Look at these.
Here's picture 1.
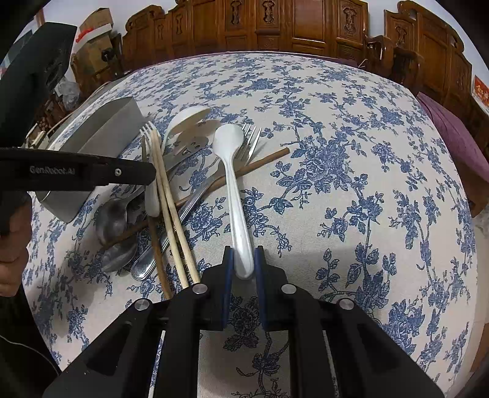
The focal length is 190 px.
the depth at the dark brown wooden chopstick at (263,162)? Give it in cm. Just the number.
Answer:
17.5
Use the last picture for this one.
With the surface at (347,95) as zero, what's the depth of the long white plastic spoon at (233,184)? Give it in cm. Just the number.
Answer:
-9.8
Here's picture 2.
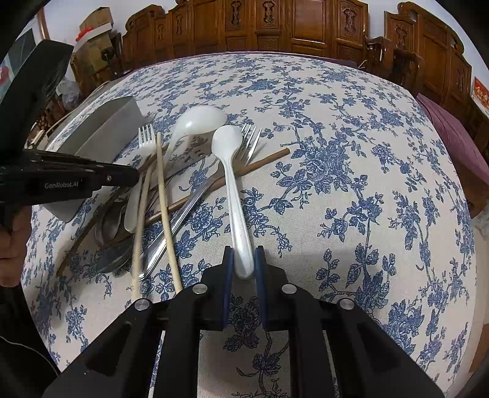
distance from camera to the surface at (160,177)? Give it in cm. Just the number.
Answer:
17.4
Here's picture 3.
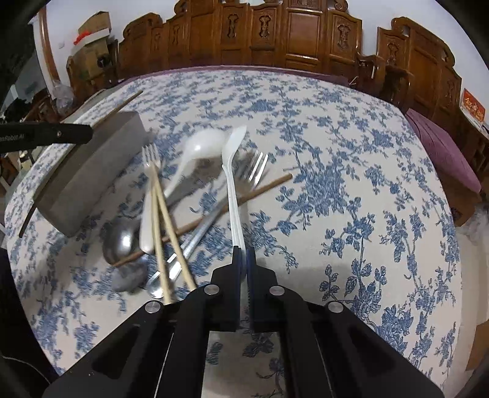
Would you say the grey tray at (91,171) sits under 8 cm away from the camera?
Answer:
no
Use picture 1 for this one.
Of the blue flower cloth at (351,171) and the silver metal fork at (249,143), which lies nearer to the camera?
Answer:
blue flower cloth
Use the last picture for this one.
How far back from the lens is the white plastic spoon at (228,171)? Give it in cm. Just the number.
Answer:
15.9
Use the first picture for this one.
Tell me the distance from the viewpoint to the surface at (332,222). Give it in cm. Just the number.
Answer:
13.6
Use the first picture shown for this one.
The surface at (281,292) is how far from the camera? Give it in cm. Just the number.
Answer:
7.6
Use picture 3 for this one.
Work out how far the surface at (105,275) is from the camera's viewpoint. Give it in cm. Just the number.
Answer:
14.2
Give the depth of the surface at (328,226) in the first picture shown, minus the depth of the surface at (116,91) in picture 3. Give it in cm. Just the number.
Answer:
-44.3
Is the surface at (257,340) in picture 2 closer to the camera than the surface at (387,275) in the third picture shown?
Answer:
yes
